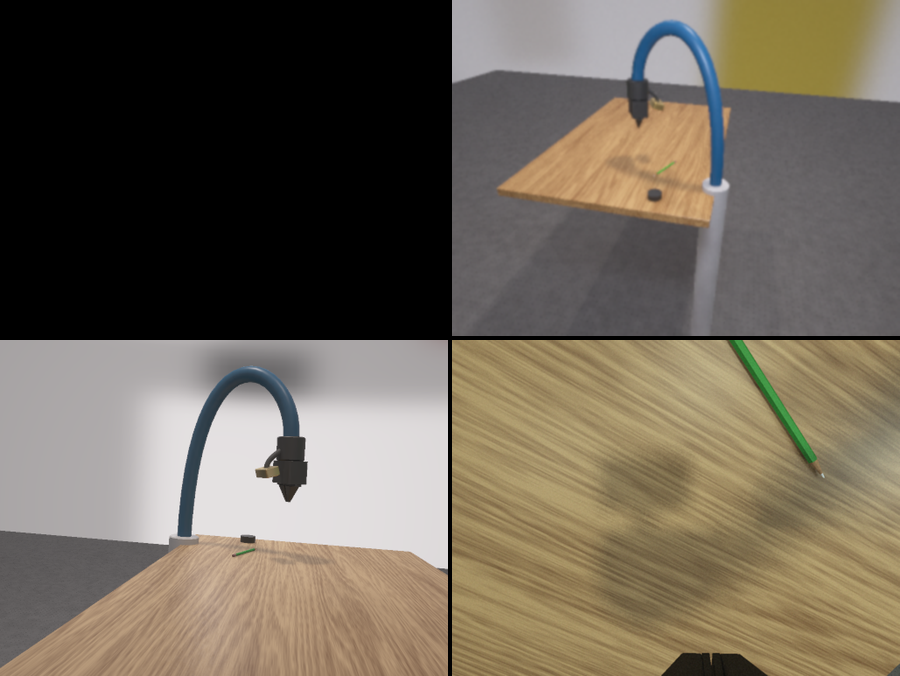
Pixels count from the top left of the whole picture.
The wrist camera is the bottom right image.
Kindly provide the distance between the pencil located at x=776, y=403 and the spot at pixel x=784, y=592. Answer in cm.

16.9cm

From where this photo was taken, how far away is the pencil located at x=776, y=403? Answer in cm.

19.2cm

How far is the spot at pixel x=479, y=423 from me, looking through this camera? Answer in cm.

20.4cm

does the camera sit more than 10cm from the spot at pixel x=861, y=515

yes

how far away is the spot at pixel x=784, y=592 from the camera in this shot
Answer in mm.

248mm

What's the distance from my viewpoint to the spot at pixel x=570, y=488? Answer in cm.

21.9cm

